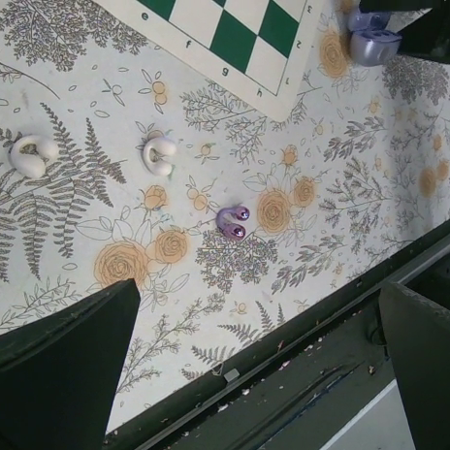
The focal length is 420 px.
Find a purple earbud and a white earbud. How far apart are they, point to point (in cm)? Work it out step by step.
Purple earbud: pixel (234, 230), depth ~ 34.4 cm
White earbud: pixel (28, 162), depth ~ 24.9 cm
Difference across the image ~ 12.4 cm
Depth difference = 34.4 - 24.9 = 9.5 cm
Total distance = sqrt(difference across the image**2 + depth difference**2) = sqrt(12.4**2 + 9.5**2) = 15.6 cm
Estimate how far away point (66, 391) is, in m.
0.097
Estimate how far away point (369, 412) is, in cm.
50.0
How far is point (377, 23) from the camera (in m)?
0.414
